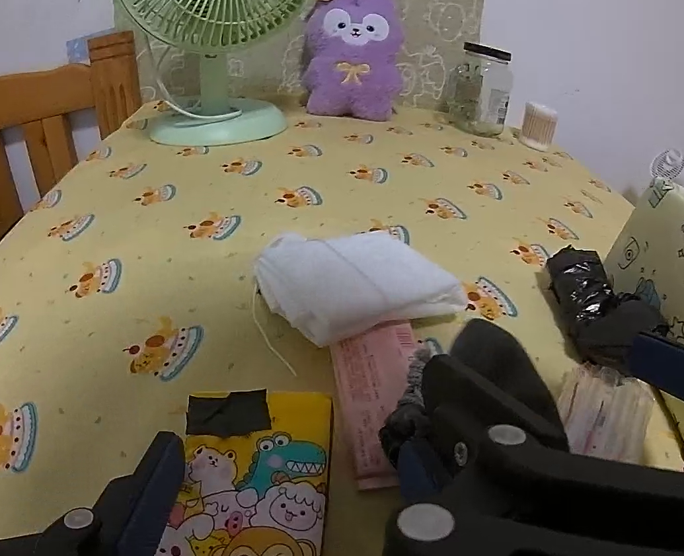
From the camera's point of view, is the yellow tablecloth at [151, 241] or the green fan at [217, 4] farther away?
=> the green fan
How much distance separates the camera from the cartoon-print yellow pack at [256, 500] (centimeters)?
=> around 10 cm
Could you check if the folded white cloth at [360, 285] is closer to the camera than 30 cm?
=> yep
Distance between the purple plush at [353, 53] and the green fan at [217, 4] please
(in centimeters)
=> around 24 cm
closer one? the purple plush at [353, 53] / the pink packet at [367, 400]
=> the pink packet
